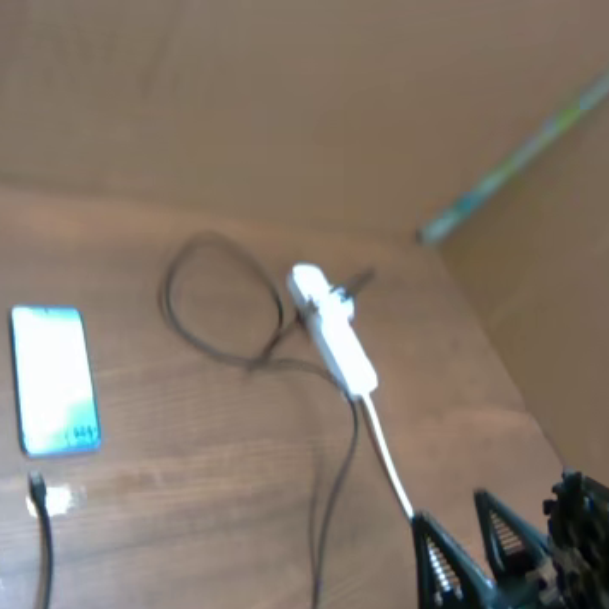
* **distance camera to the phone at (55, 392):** 55.6 centimeters
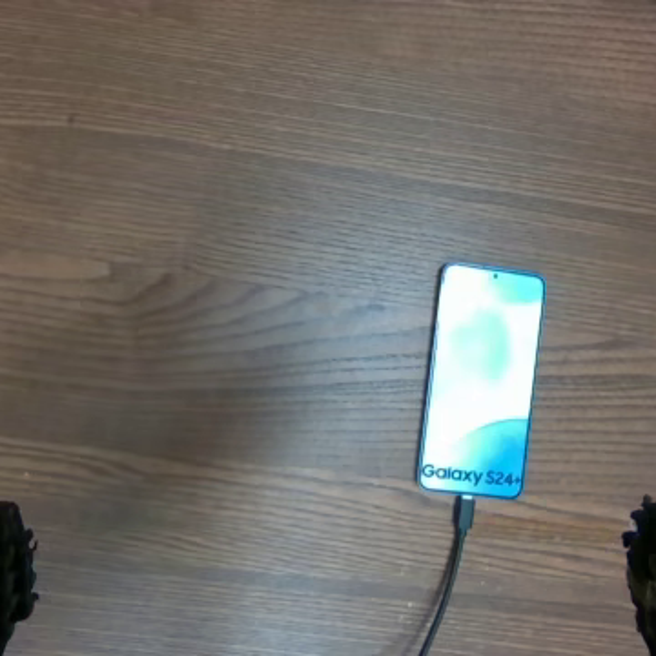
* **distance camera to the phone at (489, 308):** 41.1 centimeters
